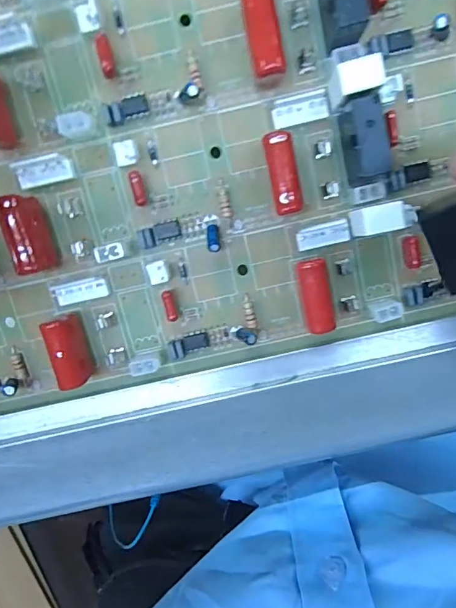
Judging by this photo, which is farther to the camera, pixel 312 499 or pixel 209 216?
pixel 312 499

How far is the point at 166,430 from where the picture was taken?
179mm

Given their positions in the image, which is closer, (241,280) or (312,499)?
(241,280)

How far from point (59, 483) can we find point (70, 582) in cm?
38.5

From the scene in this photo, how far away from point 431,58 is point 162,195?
0.358 feet

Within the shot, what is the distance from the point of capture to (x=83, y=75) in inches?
6.82

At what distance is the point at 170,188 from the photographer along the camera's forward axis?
0.177 metres

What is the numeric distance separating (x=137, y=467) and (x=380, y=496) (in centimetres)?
12.6

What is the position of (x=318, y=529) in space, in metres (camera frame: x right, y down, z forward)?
(0.043, 0.108, 0.209)

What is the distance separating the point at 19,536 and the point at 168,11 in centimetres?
48.2

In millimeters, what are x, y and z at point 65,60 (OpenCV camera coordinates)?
(-57, -85, 173)

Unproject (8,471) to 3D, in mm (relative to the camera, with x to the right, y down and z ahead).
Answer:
(-88, 68, 187)

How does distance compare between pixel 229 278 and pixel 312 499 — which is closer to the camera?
pixel 229 278

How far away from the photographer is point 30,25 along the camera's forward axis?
6.70 inches

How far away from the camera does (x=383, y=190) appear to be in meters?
0.163

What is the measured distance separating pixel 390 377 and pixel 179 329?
0.281 feet

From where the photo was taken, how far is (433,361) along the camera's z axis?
6.71 inches

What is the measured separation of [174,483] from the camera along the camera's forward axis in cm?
18.2

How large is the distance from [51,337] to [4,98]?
0.278 feet

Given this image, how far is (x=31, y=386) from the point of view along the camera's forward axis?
192mm

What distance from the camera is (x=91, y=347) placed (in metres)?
0.186
